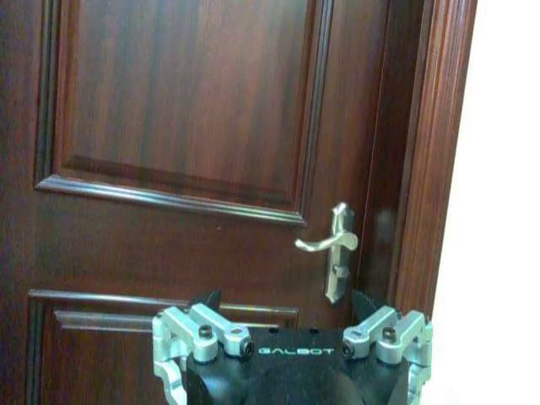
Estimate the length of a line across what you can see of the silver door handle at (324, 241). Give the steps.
Actual size: about 12.3 cm
Edges: (294, 243), (358, 240)
Size in the image = sqrt((358 - 294)^2 + (243 - 240)^2) = 64 px
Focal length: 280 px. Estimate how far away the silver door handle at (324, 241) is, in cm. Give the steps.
Depth = focal length * actual size / size in the image = 280 * 12.3 / 64 = 53.8 cm
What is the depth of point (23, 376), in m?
0.482
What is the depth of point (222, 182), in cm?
51.8
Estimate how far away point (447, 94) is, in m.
0.458
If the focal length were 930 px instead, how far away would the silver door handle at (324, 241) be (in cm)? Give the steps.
Depth = focal length * actual size / size in the image = 930 * 12.3 / 64 = 178.7 cm
